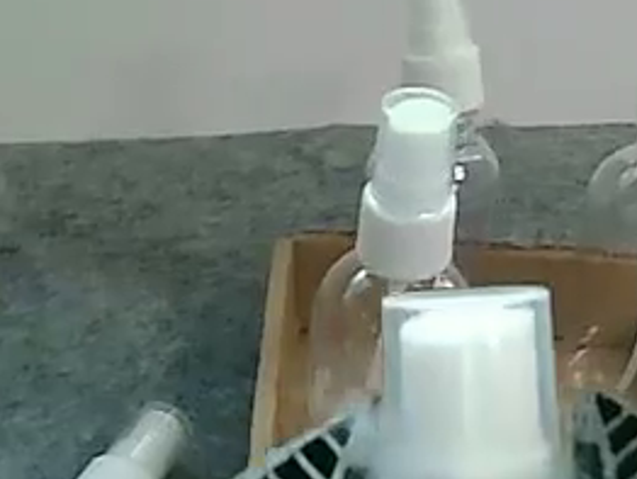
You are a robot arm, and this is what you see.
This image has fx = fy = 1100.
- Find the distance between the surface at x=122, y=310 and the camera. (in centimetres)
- 48.2 cm
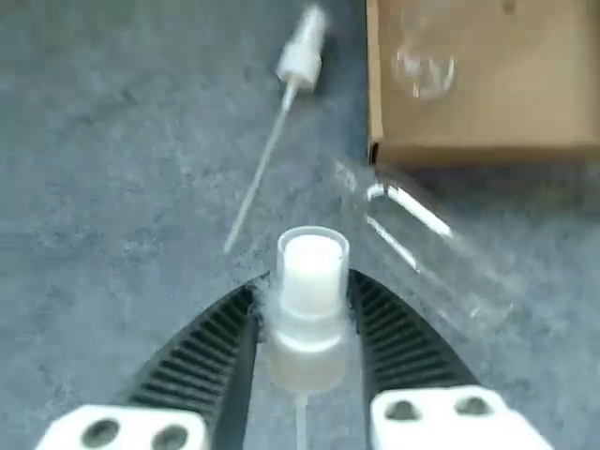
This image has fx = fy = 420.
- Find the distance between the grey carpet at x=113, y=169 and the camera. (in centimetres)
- 26.4 cm
